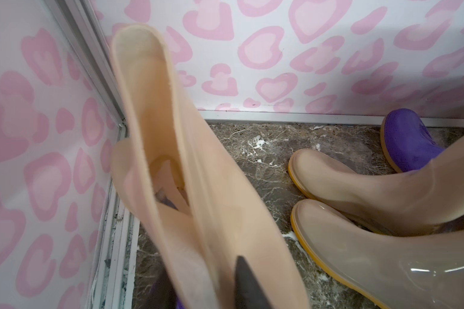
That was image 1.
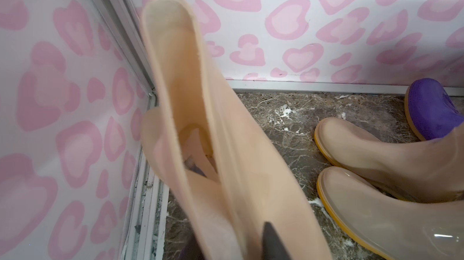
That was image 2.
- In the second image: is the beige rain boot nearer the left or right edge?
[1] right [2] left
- 1
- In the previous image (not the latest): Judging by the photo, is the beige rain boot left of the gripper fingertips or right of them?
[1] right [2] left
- 1
